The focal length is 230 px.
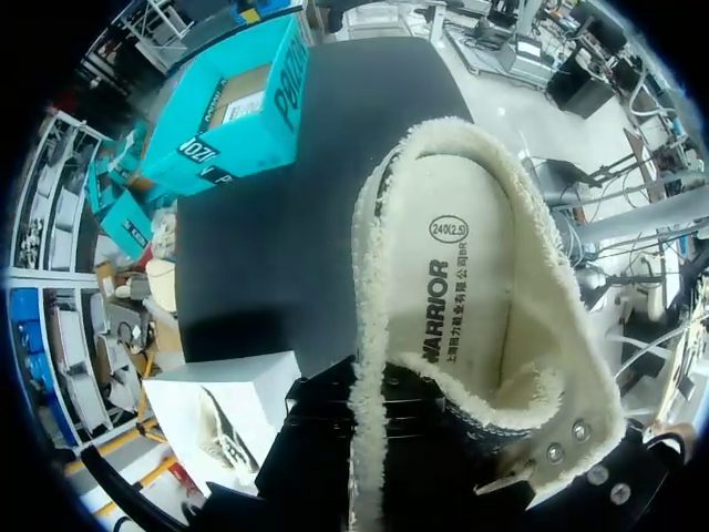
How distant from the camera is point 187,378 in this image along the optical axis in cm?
25.4

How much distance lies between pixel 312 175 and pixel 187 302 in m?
0.37

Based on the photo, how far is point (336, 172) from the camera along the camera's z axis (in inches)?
14.87

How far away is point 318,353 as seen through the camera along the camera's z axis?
367mm

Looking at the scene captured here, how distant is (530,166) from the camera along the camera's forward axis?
79.1 cm

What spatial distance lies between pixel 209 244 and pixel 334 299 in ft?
0.92

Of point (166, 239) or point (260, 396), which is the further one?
point (166, 239)

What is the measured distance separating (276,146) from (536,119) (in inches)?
72.82

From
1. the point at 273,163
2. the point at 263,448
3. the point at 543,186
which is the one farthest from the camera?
the point at 543,186

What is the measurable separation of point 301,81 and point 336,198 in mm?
320

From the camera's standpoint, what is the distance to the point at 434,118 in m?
0.37

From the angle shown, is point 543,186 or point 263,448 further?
point 543,186

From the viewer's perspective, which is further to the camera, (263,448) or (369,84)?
(369,84)

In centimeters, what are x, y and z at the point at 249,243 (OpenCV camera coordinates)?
(-21.1, -5.9, 38.2)

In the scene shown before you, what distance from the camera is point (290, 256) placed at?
1.233ft

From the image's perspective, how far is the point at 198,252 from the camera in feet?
1.28

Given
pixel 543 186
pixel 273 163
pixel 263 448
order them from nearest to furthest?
pixel 263 448
pixel 273 163
pixel 543 186

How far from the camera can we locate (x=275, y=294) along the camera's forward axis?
1.230 ft

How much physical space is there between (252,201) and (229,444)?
417mm

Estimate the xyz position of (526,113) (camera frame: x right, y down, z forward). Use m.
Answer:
(1.158, -1.182, 1.085)

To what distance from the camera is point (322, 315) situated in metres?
0.37

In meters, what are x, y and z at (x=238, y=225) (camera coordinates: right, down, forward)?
(-0.240, -0.095, 0.385)

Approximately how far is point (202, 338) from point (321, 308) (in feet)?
0.91
